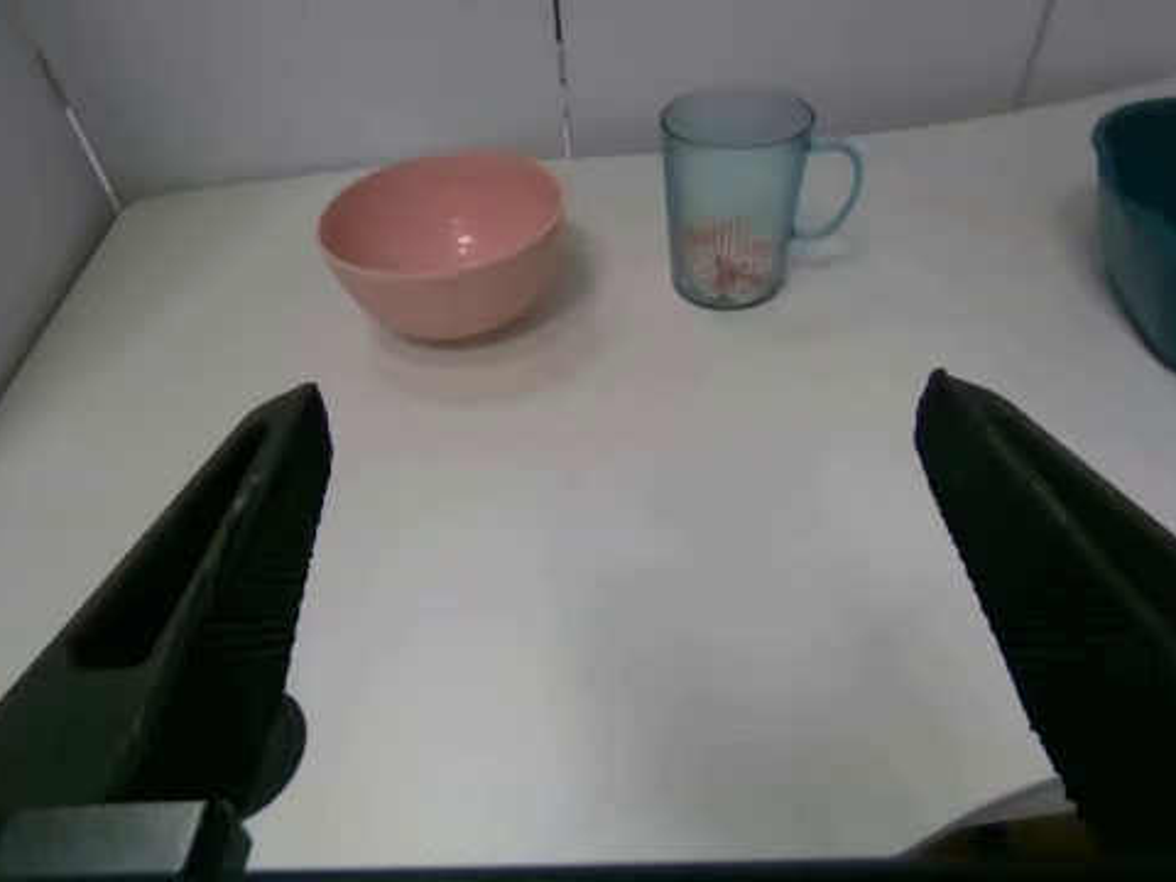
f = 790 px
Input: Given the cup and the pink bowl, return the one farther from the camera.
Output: The pink bowl.
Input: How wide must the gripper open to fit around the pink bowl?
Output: 14.2 centimetres.
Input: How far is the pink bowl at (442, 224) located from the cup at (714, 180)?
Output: 17.8 centimetres.
